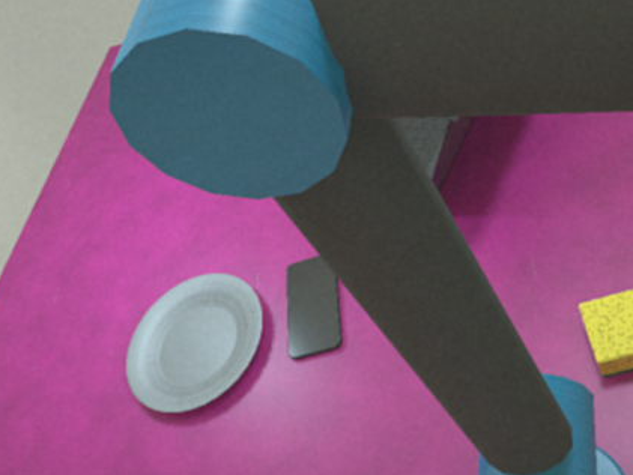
- Which has the larger depth value, the surface at (59, 280) or the plate seen at (194, 343)?
= surface at (59, 280)
- How far is the phone seen at (311, 308) from where the picture was taken? (Unit: cm)
= 103.6
- Need depth of the surface at (208, 8) from the camera. (Unit: cm)
= 27.9
- Quick one: depth of the surface at (343, 108)? (Unit: cm)
= 30.0
- Is it the case that the surface at (324, 335) lies farther from the camera than the surface at (620, 329)?
= Yep.
- Find the distance between the plate seen at (194, 343) and the surface at (324, 335). (Unit: cm)
= 19.9
- depth of the surface at (233, 360)
(Unit: cm)
= 103.9
